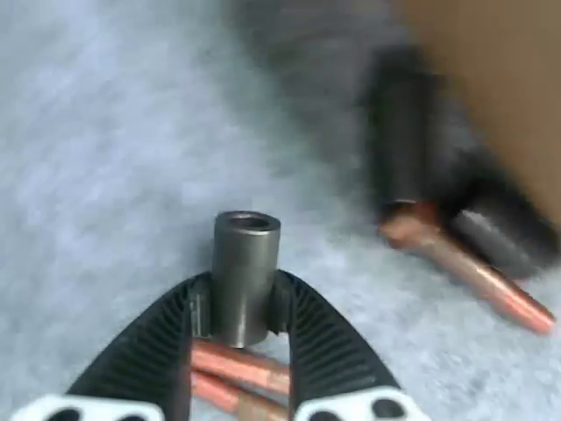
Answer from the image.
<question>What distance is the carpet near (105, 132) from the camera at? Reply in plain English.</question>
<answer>Around 4.9 in.</answer>
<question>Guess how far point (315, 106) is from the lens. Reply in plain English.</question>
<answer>The depth is 5.1 in.</answer>
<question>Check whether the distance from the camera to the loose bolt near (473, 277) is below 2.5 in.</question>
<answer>nope</answer>
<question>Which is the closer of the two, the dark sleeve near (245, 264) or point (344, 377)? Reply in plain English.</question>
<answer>Should be point (344, 377).</answer>
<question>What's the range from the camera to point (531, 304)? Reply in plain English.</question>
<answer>5.3 in.</answer>
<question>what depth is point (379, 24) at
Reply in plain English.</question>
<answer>The depth is 5.0 in.</answer>
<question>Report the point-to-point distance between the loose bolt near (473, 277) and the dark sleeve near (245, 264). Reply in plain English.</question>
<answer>Just about 3.1 in.</answer>
